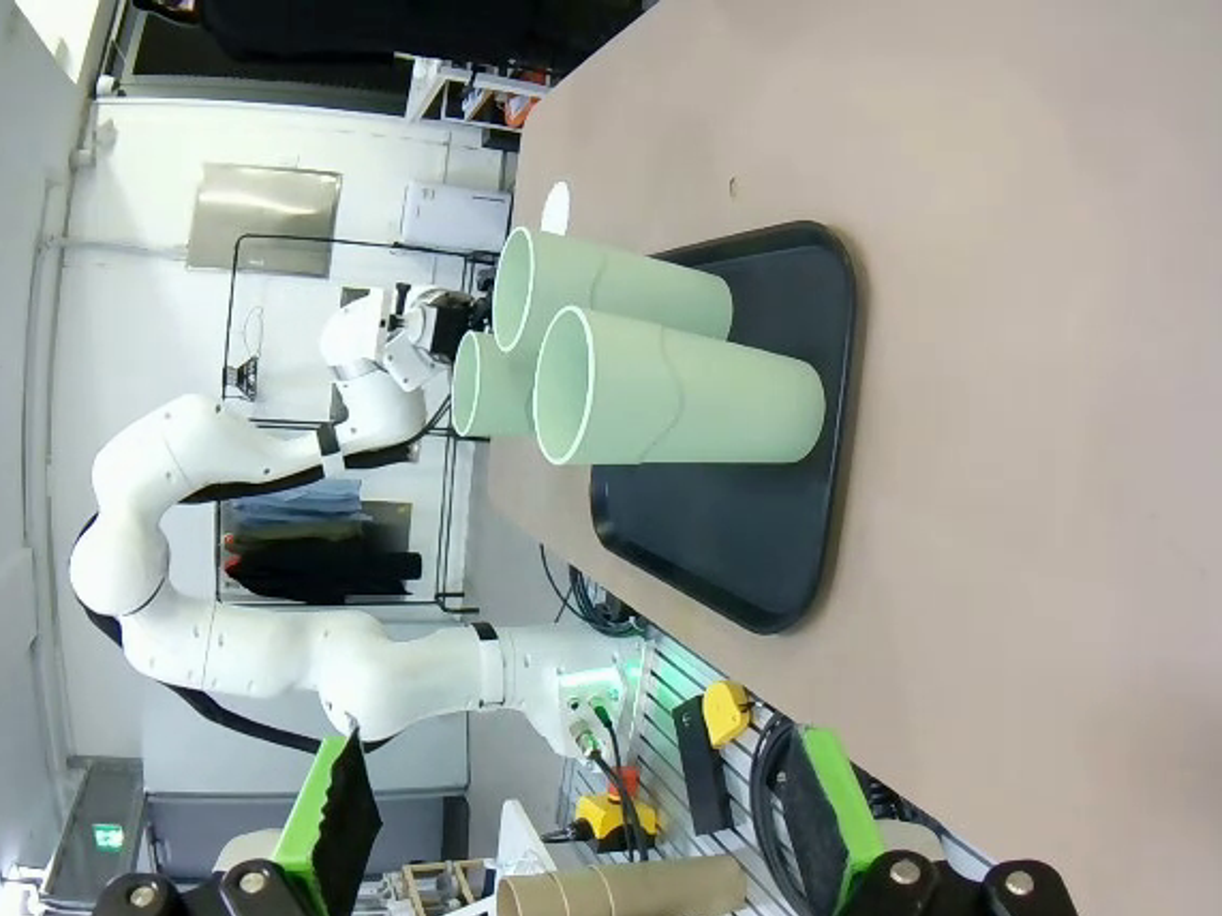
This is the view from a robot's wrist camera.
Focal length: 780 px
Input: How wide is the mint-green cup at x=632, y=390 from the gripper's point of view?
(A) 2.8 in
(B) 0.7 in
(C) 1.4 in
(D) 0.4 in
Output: A
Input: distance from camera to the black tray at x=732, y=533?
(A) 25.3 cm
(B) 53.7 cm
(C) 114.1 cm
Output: B
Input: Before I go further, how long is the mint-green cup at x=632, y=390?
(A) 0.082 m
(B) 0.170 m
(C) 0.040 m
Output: B
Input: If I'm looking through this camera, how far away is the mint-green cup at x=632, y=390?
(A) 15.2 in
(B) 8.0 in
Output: A
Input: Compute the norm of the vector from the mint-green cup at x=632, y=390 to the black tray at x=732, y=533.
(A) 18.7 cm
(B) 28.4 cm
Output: A
